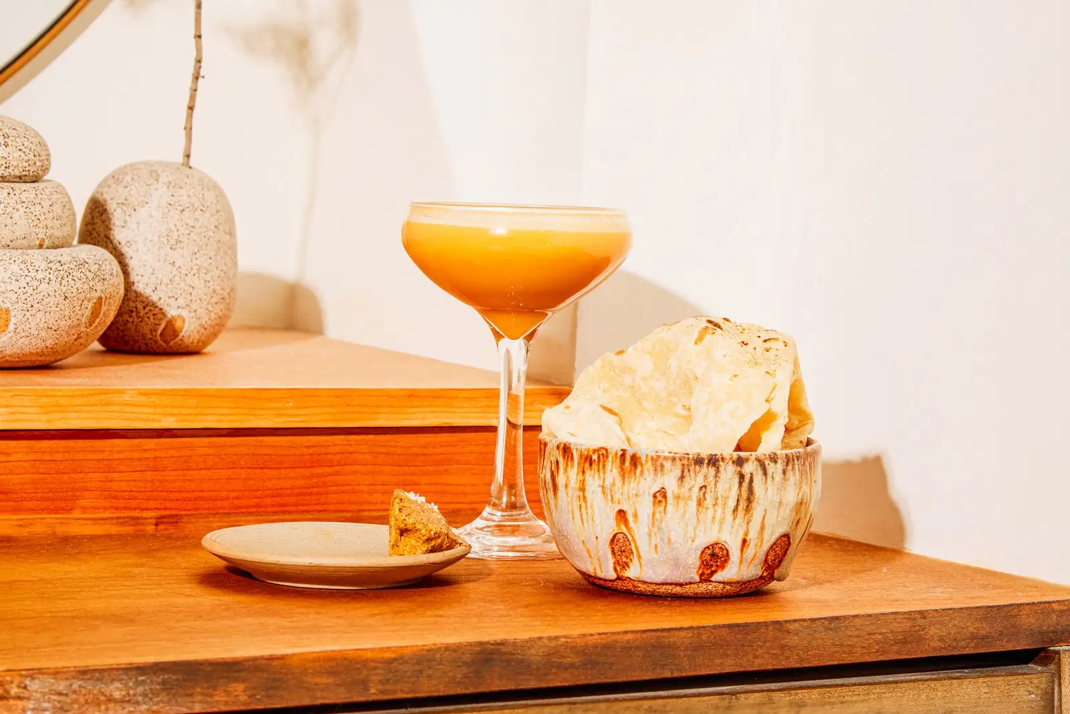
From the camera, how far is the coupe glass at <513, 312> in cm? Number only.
90.7
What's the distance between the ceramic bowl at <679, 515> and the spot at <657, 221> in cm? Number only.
29.9
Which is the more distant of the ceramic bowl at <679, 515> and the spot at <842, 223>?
spot at <842, 223>
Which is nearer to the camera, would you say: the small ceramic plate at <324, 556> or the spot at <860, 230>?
small ceramic plate at <324, 556>
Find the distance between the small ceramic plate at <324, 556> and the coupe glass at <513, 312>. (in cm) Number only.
16.8
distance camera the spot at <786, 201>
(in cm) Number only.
98.4
